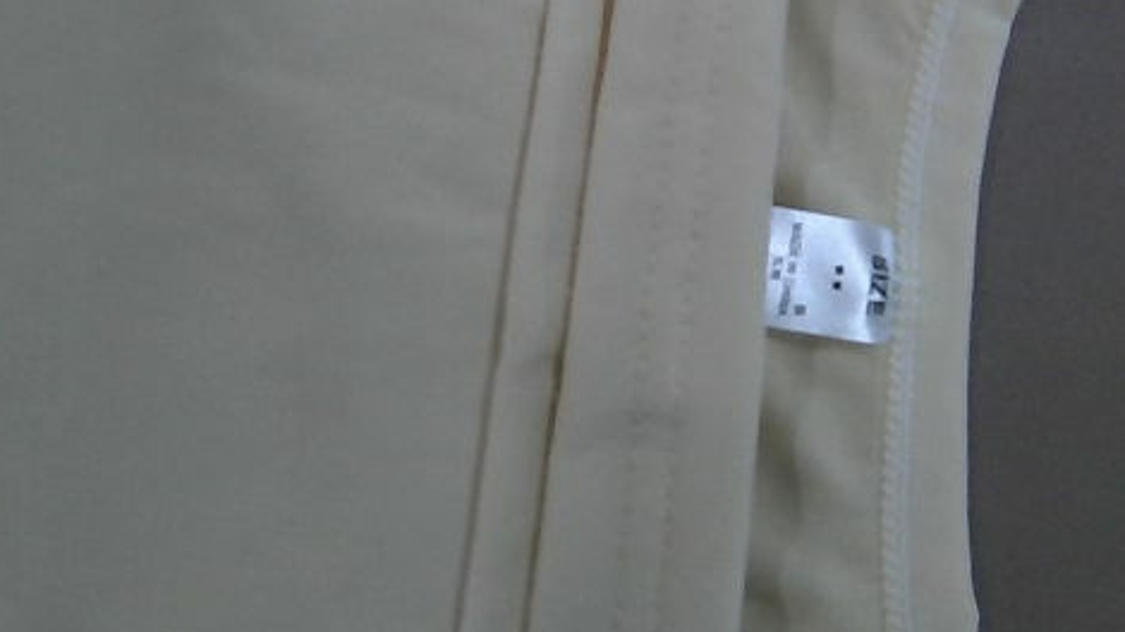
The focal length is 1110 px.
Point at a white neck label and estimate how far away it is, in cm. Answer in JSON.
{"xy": [826, 262], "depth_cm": 19.1}
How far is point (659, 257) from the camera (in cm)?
18.2
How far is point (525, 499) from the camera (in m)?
0.178
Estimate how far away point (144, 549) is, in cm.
17.0
